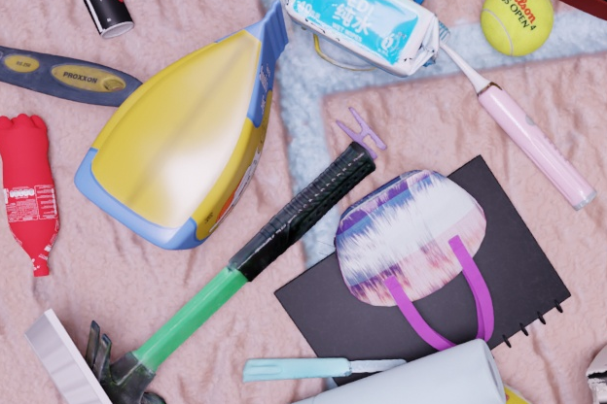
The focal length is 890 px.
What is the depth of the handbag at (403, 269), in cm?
80.4
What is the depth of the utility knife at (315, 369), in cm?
82.2
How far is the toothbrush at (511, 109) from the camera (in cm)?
82.6
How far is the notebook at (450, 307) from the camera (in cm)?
84.1
